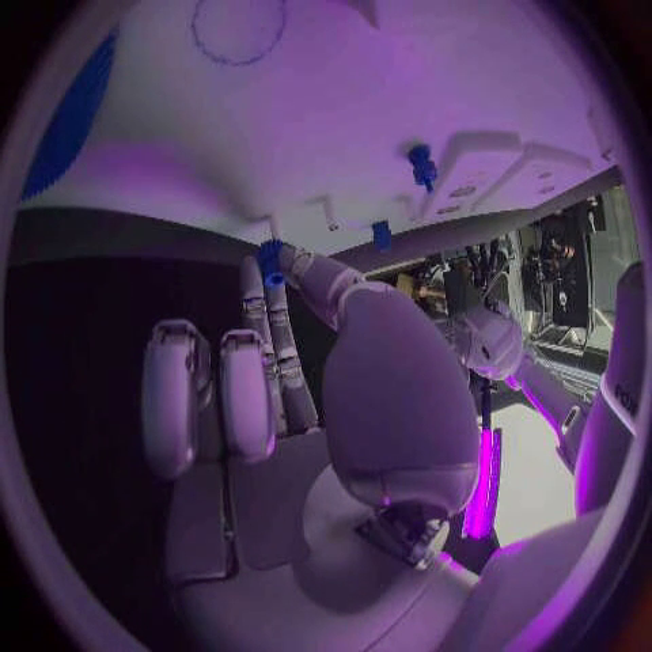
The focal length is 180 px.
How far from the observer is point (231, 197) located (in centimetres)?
8.8

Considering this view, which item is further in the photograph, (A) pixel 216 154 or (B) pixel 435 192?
(B) pixel 435 192

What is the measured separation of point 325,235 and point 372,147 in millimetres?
116

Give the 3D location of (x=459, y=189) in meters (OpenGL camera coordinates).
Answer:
(0.112, 0.087, -0.106)

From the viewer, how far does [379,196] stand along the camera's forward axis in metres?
0.129

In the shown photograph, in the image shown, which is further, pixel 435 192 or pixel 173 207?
pixel 435 192

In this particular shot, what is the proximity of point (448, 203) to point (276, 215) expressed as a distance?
0.155m

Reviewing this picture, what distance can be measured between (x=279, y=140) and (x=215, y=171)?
32 mm

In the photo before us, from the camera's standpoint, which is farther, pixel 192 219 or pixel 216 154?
pixel 192 219

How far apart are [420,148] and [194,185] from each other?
121 millimetres

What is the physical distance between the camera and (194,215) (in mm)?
87

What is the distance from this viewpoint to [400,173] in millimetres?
101

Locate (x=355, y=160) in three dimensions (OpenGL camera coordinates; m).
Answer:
(0.019, 0.073, -0.086)

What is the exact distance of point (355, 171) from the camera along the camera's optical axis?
9.5cm

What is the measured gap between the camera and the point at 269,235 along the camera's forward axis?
0.498ft

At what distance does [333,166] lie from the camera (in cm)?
8.8

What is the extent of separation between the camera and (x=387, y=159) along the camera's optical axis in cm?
8.7

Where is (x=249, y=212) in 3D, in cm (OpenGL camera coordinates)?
(-4.8, 6.0, -10.9)

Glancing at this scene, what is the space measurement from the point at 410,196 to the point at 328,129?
10.5 centimetres

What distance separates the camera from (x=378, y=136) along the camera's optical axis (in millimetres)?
69

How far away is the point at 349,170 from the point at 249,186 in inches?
2.31
